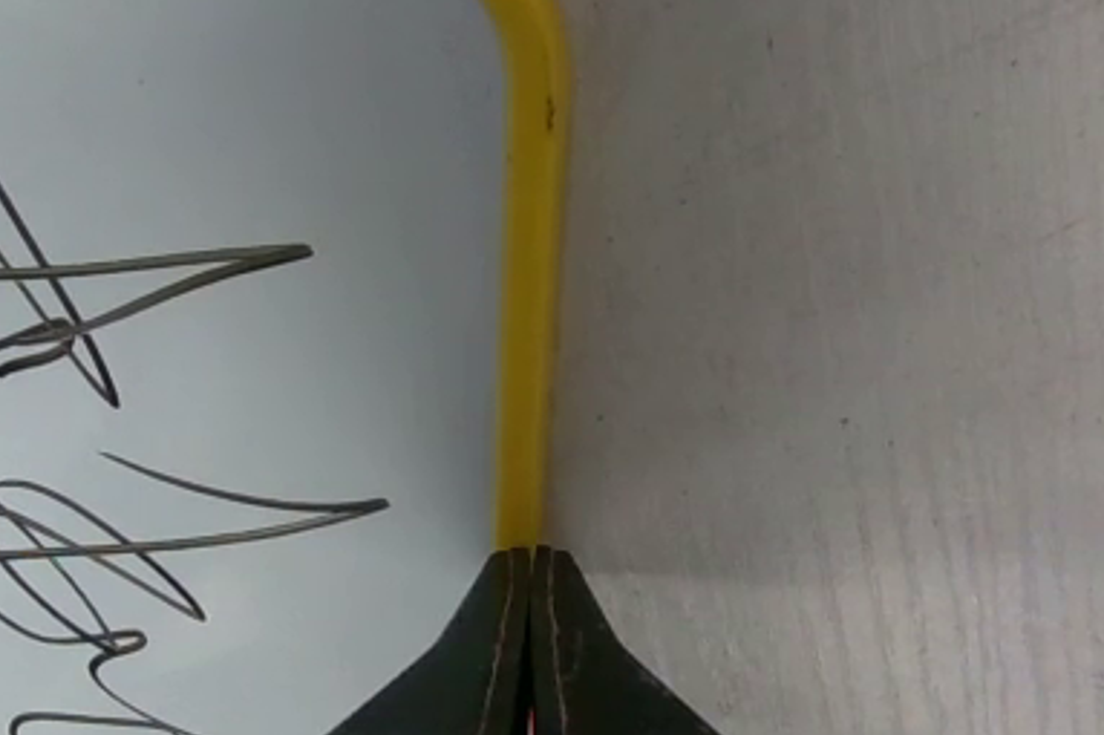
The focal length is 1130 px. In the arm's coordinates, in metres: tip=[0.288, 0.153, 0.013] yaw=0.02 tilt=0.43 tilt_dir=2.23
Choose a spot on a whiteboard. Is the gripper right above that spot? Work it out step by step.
Whiteboard: pixel (200, 82)
Going straight down, the gripper lands at: (531, 577)
Offset right in the picture ~ -0.035 m
Offset up in the picture ~ 0.064 m
Picture right, in the arm's axes = (cos(yaw), sin(yaw)) = (cos(0.02), sin(0.02)) = (1.000, 0.020)
Picture up, in the arm's axes = (-sin(yaw), cos(yaw)) = (-0.020, 1.000)
Move = offset right * picture right + offset up * picture up = -0.035 * (1.000, 0.020) + 0.064 * (-0.020, 1.000) = (-0.036, 0.063) m
Target = tip + move = (0.288, 0.153) + (-0.036, 0.063) = (0.252, 0.216) m
Distance to move = sqrt((-0.036)**2 + 0.063**2) = 0.073 m
Lined up (within 0.02 m)? 0.073 >= 0.02, so no
